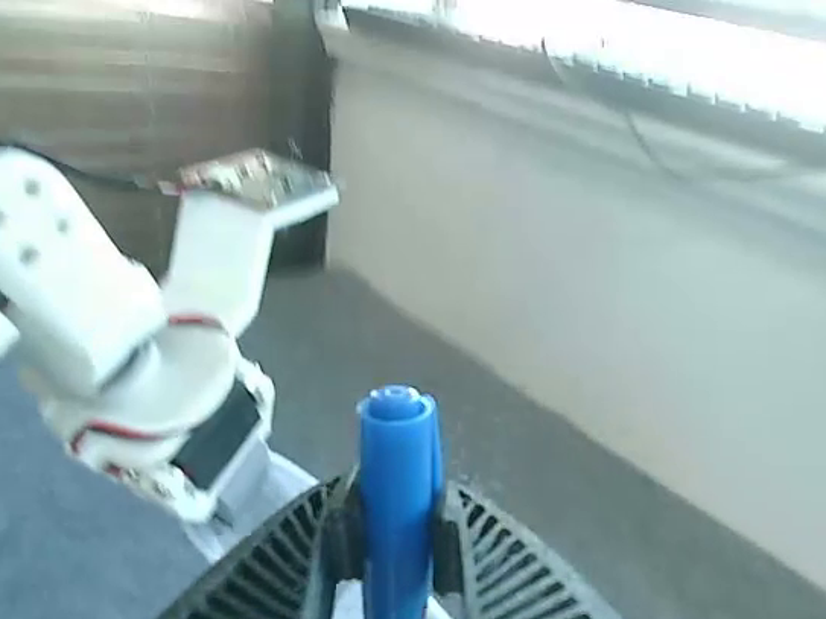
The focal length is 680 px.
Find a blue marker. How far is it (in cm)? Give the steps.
Location: (399, 478)
Opposite edges: (367, 558), (431, 557)
Size in pixels = √((431 − 367)² + (558 − 557)²) = 64 px
Actual size ≈ 1.2 cm
Distance from the camera = focal length × actual size ÷ size in pixels = 680 × 1.2 ÷ 64 = 12.8 cm
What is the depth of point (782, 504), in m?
0.51
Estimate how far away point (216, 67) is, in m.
0.62
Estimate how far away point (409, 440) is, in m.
0.12
